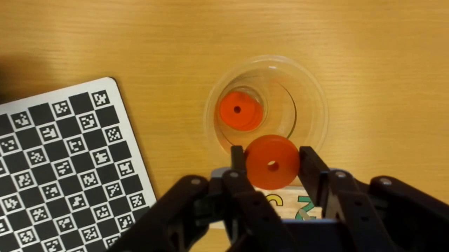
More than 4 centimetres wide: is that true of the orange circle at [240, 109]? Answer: Yes
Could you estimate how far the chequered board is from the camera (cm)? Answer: Approximately 28.0 centimetres
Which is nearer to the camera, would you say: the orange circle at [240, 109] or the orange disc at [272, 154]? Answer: The orange disc
